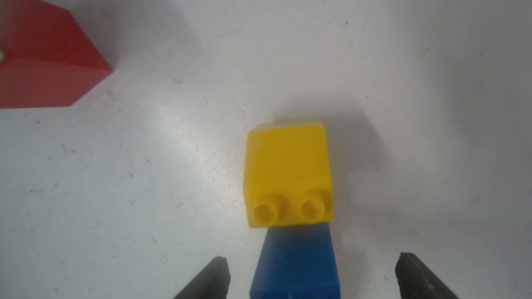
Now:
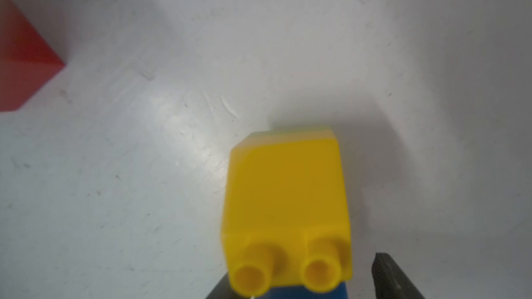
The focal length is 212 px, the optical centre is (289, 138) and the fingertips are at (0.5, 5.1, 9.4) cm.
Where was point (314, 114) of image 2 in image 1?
[308, 111]
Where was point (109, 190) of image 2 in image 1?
[140, 172]
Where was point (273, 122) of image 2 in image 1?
[276, 117]
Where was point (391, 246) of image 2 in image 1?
[372, 221]
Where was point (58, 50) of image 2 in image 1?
[108, 59]
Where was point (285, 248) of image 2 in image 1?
[288, 197]
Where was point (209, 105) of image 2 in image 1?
[225, 103]
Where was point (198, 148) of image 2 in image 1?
[215, 138]
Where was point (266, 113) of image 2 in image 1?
[270, 110]
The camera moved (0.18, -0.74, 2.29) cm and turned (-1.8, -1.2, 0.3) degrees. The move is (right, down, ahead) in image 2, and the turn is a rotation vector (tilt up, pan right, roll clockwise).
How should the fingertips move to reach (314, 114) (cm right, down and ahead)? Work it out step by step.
In image 1: (308, 111)
Lens distortion: small, but non-square pixels can throw off triangulation
Depth ≈ 8.8 cm
Right of the camera = (x − centre x) × depth / focal length = (314 − 289) × 8.8 / 212 = 1.0 cm
Down from the camera = (y − centre y) × depth / focal length = (114 − 138) × 8.8 / 212 = -1.0 cm
Offset = (right, down, depth) − fingertips = (1.0, -1.0, 8.8) − (0.5, 5.1, 9.4) = (0.5, -6.1, -0.6) cm
Between the fingers? no
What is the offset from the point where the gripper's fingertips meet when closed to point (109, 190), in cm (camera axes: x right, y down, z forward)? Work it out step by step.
In image 1: (140, 172)
Lens distortion: small
Corrected for the turn = (140, 172) rotated by (1.8, 1.2, -0.3) degrees = (147, 166)
Parallax in x = 147 − 109 = 38 px
Pixels from centre = 147 − 289 = -142 px
Depth = (focal length × move right − pixels from centre × move ahead) / parallax = (212 × 0.18 − (-142) × 2.29) / 38 = (38.16 − (-325.18)) / 38 = 363.34 / 38 = 9.6 cm
Right of the camera ≈ -8.2 cm
Down from the camera ≈ 2.2 cm
Offset = (right, down, depth) − fingertips = (-8.2, 2.2, 9.6) − (0.5, 5.1, 9.4) = (-8.7, -2.9, 0.2) cm
Between the fingers? no
